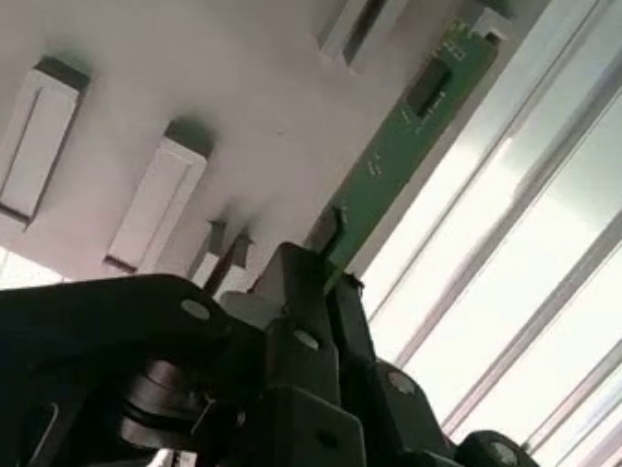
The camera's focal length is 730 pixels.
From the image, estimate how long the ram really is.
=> It's 0.046 meters long.
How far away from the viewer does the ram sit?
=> About 0.156 meters from the camera.
